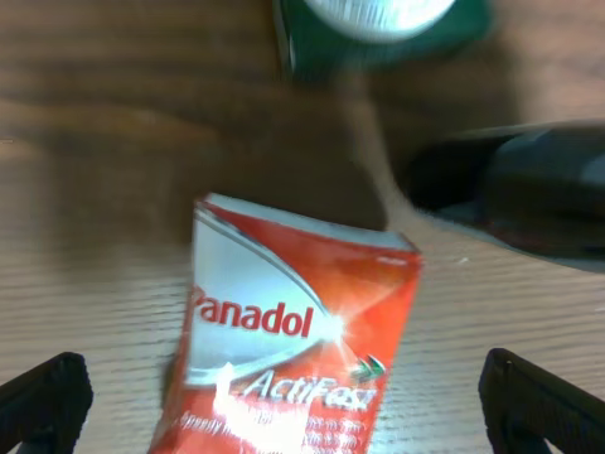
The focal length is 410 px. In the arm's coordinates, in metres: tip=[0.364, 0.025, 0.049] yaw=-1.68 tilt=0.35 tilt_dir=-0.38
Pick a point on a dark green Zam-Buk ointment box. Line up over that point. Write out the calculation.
Dark green Zam-Buk ointment box: pixel (324, 49)
Going straight down, the gripper lands at: (264, 338)
Gap right in the picture ≈ 0.018 m
Gap up in the picture ≈ 0.082 m
Picture right, in the arm's axes = (cos(yaw), sin(yaw)) = (cos(-1.68), sin(-1.68)) = (-0.109, -0.994)
Picture up, in the arm's axes = (-sin(yaw), cos(yaw)) = (0.994, -0.109)
Move = gap right · picture right + gap up · picture up = 0.018 · (-0.109, -0.994) + 0.082 · (0.994, -0.109) = (0.080, -0.027) m
Goal = tip + move = (0.364, 0.025) + (0.080, -0.027) = (0.444, -0.002) m
Length of the move = √(0.080² + (-0.027)²) = 0.084 m
Already lined up (within 0.02 m)? 0.084 ≥ 0.02, so no
